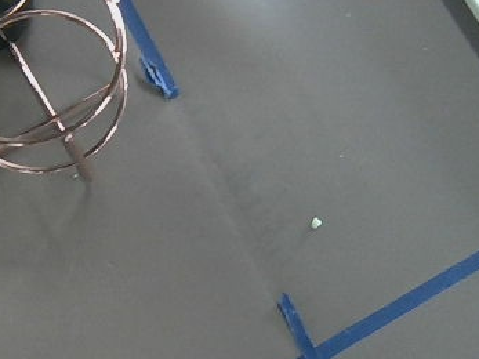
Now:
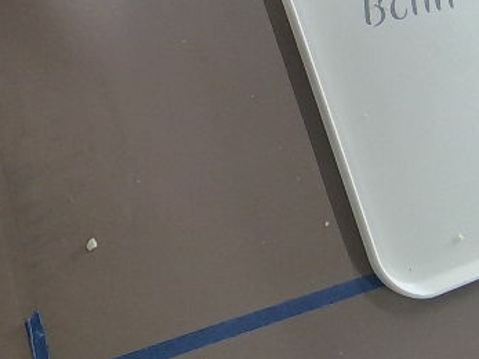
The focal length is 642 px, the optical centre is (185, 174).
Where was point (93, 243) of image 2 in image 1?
[317, 222]
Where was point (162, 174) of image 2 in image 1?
[361, 145]
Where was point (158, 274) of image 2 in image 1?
[381, 236]
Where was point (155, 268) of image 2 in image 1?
[377, 232]
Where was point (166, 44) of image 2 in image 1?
[333, 23]
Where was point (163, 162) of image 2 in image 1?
[359, 133]
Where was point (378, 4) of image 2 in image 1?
out of view
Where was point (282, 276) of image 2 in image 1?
out of view
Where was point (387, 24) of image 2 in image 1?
out of view
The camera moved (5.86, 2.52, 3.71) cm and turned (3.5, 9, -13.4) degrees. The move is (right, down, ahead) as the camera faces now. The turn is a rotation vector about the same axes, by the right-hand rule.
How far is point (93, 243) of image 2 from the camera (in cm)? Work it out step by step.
Match in image 1: (317, 222)
Lens distortion: small
Without the rotation = (317, 222) rotated by (-3.5, -9, 13.4) degrees = (197, 278)
Disparity in x = 197 - 93 = 104 px
Pixels from centre = 197 - 185 = 12 px
Depth = (focal length · move right - pixels from centre · move ahead) / disparity = (642 · 5.86 - 12 · 3.71) / 104 = (3762.12 - 44.52) / 104 = 3717.6 / 104 = 35.7 cm
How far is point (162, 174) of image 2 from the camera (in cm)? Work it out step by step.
Match in image 1: (361, 145)
Lens distortion: small
Without the rotation = (361, 145) rotated by (-3.5, -9, 13.4) degrees = (255, 213)
Disparity in x = 255 - 162 = 93 px
Pixels from centre = 255 - 185 = 70 px
Depth = (focal length · move right - pixels from centre · move ahead) / disparity = (642 · 5.86 - 70 · 3.71) / 93 = (3762.12 - 259.7) / 93 = 3502.42 / 93 = 37.7 cm
